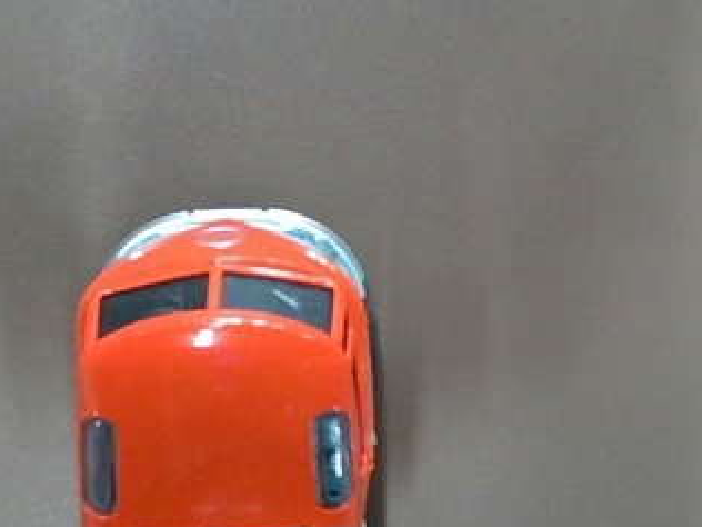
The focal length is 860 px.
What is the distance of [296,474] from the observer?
0.402 feet

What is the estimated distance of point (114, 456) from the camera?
0.392 feet

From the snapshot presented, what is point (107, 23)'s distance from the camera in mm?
152

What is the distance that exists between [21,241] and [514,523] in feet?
0.359

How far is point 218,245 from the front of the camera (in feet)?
0.427

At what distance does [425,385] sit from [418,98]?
0.178ft

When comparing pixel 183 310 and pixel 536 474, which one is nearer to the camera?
pixel 183 310

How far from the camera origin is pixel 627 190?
16.6 cm

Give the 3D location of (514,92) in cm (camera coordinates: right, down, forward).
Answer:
(3.0, -3.2, 16.2)

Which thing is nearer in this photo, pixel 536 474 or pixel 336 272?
pixel 336 272

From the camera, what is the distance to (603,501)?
0.568ft

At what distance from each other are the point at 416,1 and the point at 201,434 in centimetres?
8.8

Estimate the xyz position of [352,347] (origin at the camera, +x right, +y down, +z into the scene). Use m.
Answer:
(0.000, 0.012, 0.128)

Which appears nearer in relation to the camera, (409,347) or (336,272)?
(336,272)

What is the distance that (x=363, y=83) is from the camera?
15.8cm

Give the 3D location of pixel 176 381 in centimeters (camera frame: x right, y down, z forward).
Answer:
(-2.4, 1.6, 11.8)

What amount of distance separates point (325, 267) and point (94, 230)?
5.1cm

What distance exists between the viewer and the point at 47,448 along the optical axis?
6.35 inches

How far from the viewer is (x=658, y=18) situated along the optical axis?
0.163 meters

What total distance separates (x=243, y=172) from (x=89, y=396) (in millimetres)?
55

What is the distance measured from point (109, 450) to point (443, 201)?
0.077 metres
